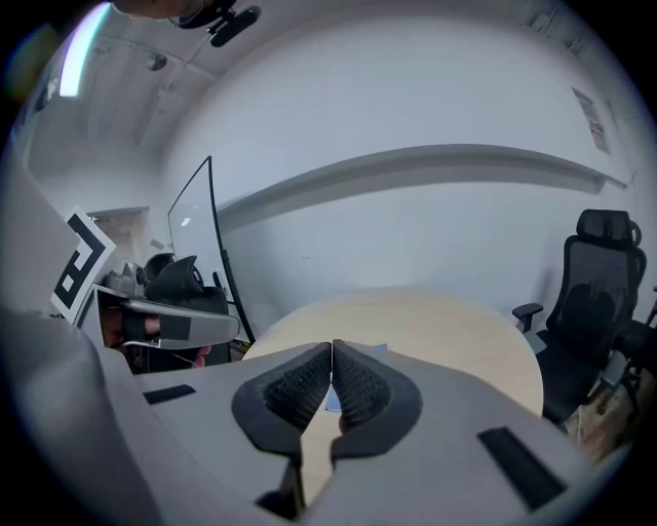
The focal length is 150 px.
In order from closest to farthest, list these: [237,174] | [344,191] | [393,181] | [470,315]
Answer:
1. [470,315]
2. [393,181]
3. [344,191]
4. [237,174]

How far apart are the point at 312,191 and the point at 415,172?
647 millimetres

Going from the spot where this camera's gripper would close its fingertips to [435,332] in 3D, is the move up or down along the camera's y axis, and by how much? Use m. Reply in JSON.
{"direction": "down", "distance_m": 0.193}

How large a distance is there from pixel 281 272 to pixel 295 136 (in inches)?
38.68

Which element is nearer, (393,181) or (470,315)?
(470,315)

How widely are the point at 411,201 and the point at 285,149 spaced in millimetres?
846

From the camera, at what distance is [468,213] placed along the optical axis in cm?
69.4

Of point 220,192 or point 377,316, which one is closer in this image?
point 377,316

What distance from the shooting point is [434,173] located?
71.4cm

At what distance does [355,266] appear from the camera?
0.993 metres

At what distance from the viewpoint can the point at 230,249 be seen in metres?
1.369

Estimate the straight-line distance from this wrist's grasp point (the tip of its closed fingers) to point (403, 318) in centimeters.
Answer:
59.3

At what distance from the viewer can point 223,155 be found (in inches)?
41.71

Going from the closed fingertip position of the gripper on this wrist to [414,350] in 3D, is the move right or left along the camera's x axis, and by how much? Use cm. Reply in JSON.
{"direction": "right", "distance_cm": 26.6}

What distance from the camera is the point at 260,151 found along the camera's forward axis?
92.6 centimetres

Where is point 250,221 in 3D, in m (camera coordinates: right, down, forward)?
(-0.671, -0.345, 1.207)

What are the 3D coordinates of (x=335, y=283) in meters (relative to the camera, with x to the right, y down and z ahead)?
(0.033, 0.145, 1.065)

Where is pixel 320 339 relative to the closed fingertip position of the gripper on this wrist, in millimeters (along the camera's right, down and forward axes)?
(-30, 247, 457)

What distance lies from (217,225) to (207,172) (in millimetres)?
353

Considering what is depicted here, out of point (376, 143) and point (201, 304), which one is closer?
point (201, 304)

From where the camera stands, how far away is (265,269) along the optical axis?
49.56 inches

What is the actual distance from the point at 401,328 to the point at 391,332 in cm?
4.6

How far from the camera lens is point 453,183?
0.690 meters

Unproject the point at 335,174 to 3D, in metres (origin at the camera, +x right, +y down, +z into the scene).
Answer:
(0.030, -0.554, 0.899)

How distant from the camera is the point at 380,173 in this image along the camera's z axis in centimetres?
81.8

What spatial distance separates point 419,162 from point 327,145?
53.4 centimetres

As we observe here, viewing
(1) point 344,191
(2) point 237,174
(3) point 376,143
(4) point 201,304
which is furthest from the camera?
(2) point 237,174
